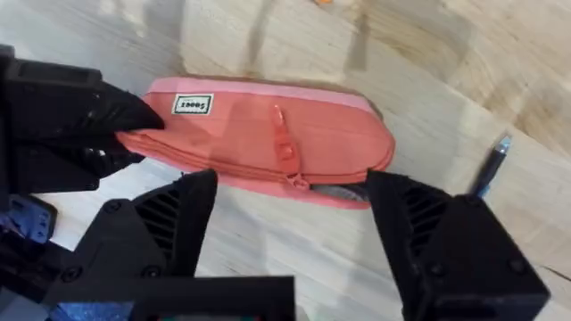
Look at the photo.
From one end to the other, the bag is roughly 19.6 centimetres.
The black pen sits 30.1 centimetres from the camera.
